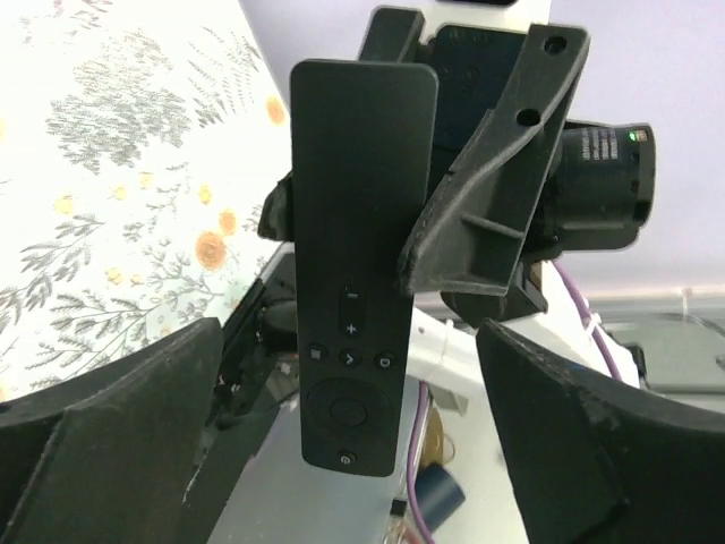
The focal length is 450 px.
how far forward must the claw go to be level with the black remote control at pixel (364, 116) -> 21 mm
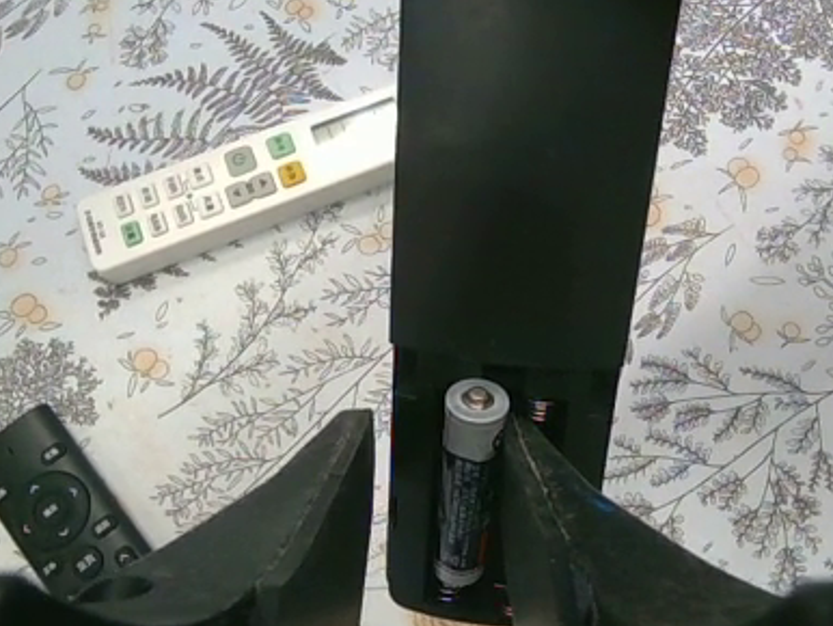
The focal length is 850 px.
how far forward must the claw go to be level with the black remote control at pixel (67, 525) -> 66 mm
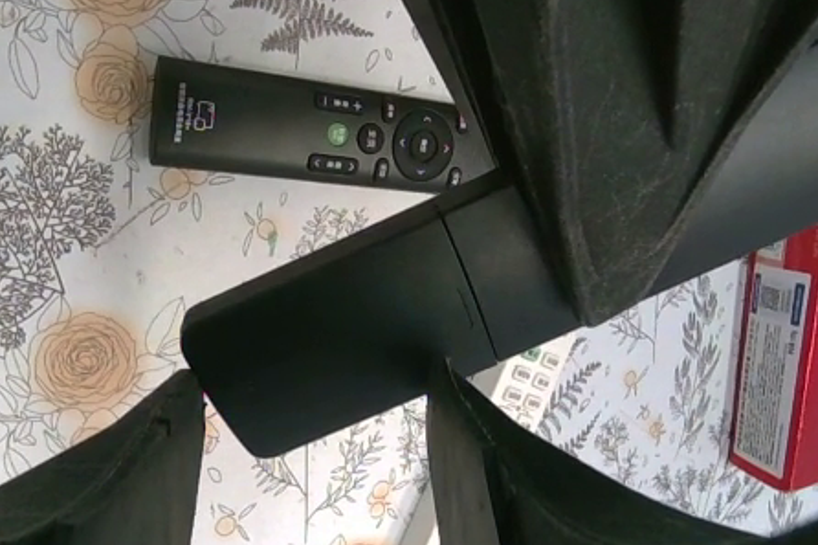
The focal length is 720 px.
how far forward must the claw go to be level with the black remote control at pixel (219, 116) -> 139 mm
